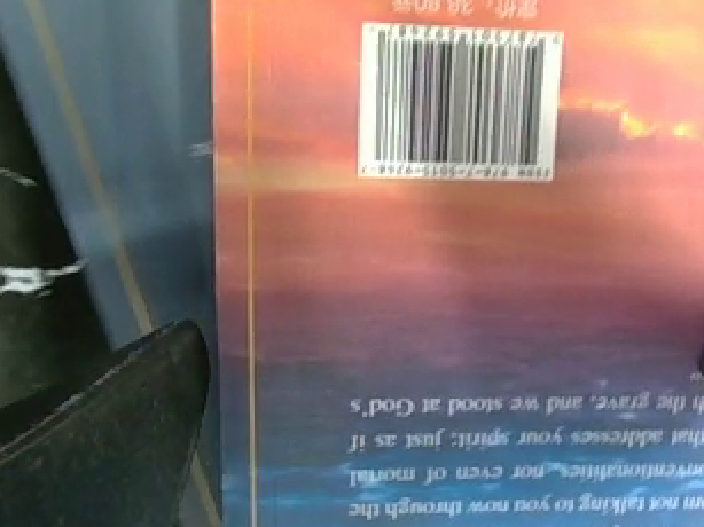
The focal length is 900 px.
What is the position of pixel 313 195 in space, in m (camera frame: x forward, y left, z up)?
(0.137, 0.006, 0.010)

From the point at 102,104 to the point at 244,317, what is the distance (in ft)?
0.14

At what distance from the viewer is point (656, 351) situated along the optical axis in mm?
142

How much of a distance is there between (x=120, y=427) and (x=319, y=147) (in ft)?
0.16

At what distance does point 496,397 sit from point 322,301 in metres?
0.03

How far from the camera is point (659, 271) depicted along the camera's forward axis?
13.9 centimetres

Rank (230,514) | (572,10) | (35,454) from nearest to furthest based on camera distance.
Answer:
(35,454) → (572,10) → (230,514)

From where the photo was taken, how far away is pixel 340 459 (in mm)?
148

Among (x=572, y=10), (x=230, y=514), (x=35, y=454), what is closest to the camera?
(x=35, y=454)

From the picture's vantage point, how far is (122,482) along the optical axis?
11.8 cm

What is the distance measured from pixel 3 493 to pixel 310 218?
2.46 inches

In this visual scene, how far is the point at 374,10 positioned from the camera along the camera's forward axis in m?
0.13

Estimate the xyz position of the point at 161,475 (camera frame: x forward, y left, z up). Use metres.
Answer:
(0.131, 0.026, -0.030)

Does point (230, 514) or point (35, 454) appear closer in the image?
point (35, 454)

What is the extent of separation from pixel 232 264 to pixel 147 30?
4.2cm

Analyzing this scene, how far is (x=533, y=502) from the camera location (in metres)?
0.15

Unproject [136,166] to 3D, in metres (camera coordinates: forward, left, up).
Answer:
(0.157, 0.036, 0.017)

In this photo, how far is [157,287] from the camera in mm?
163

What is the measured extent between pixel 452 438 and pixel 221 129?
0.202 feet

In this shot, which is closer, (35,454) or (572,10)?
(35,454)

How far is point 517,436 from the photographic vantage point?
0.15 metres

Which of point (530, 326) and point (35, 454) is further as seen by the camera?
point (530, 326)

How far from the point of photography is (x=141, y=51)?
0.15 metres
